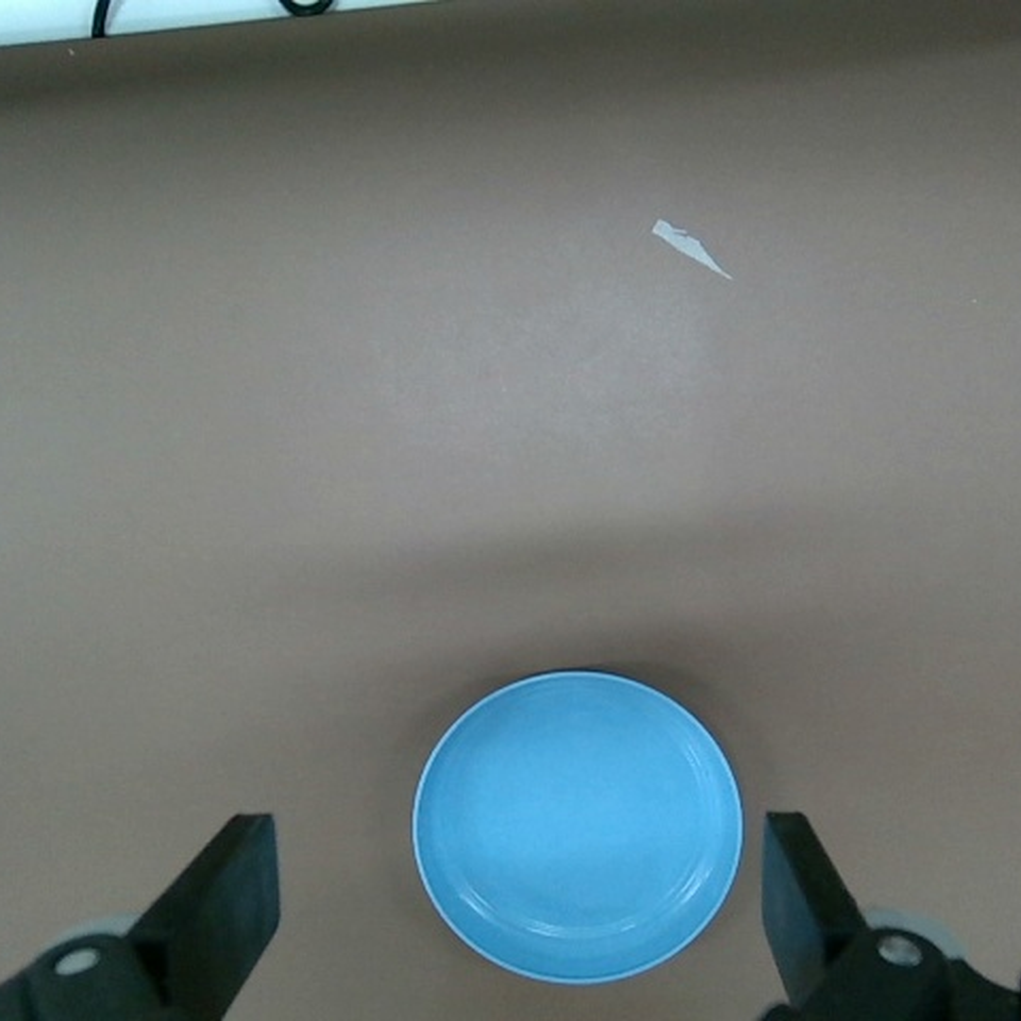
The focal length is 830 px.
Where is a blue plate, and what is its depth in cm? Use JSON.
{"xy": [579, 813], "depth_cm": 51.7}
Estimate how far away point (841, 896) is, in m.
0.119
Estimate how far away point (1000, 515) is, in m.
0.501
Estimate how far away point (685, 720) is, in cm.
49.5
